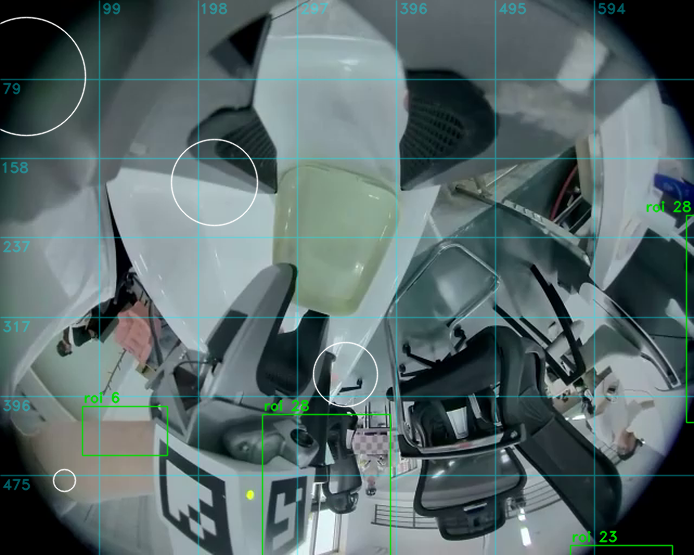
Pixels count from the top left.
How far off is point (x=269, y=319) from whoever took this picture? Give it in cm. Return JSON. {"answer_cm": 8.7}
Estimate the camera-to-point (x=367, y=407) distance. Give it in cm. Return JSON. {"answer_cm": 215.9}
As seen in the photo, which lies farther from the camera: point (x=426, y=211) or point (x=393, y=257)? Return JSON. {"answer": "point (x=393, y=257)"}
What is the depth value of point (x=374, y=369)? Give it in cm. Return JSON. {"answer_cm": 131.7}
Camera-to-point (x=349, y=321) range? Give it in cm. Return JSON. {"answer_cm": 18.4}
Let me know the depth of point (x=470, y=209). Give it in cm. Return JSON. {"answer_cm": 58.6}
